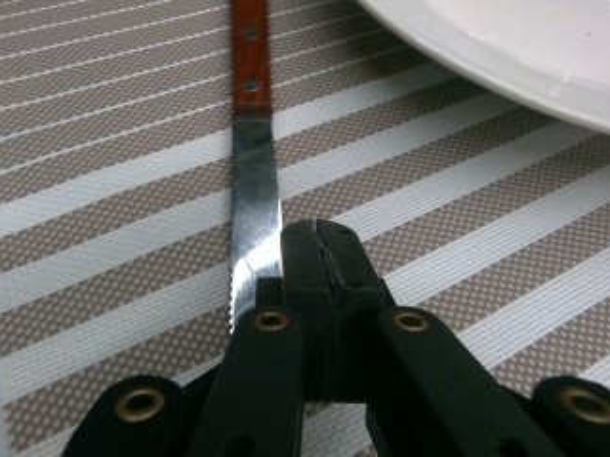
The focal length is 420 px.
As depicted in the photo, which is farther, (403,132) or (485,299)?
(403,132)

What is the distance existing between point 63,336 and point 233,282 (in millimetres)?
45

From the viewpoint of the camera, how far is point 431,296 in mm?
116

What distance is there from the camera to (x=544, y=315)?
4.62 inches

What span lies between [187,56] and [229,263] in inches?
3.56

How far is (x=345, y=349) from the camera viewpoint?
0.077 m

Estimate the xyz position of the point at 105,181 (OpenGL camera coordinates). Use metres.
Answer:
(-0.061, 0.014, -0.122)

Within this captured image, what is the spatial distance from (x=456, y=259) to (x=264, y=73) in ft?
0.295

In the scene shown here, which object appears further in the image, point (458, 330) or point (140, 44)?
point (140, 44)

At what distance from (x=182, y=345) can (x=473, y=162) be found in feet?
0.356

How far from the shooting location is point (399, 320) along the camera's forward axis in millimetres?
73

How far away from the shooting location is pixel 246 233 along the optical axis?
0.329 feet

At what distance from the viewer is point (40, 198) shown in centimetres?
11.7

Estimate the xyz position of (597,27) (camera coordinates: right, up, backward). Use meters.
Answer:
(0.118, 0.081, -0.174)

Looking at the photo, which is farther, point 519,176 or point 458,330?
point 519,176

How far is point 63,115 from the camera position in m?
0.133

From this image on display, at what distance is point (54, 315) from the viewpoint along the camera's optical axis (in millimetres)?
102

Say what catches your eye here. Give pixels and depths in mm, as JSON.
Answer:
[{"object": "knife", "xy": [252, 179], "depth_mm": 121}]
